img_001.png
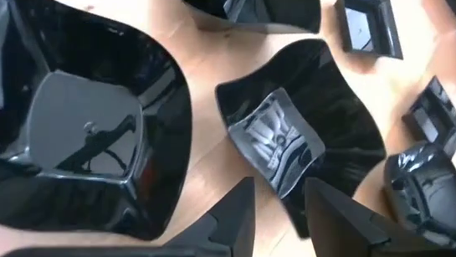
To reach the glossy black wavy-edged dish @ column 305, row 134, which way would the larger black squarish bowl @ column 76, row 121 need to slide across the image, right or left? Right
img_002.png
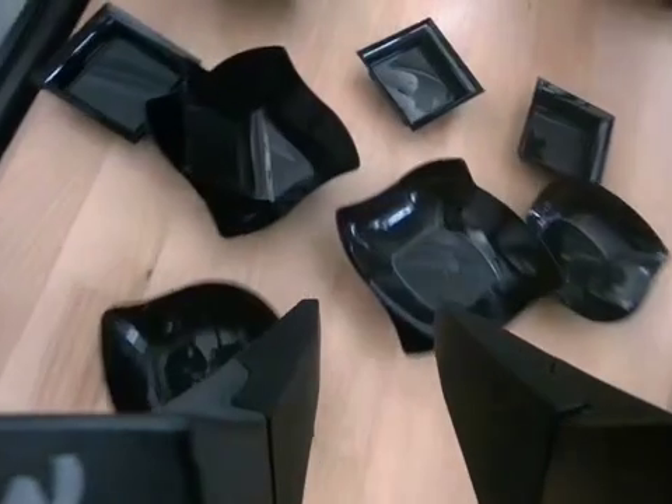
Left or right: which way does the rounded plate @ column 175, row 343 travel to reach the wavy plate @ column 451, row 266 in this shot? Right
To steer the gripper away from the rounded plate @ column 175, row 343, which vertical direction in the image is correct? Up
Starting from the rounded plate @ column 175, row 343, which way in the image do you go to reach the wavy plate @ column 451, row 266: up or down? Up
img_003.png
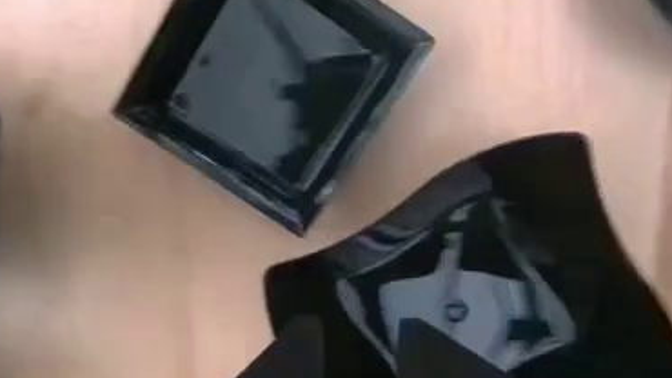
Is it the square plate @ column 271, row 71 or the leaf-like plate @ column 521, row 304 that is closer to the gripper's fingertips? The leaf-like plate
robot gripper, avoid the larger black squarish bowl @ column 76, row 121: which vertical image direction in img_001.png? Down
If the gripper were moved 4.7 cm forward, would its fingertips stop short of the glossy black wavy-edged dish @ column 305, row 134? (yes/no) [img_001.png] Yes
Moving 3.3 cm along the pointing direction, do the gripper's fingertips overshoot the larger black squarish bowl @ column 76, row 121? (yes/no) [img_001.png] Yes
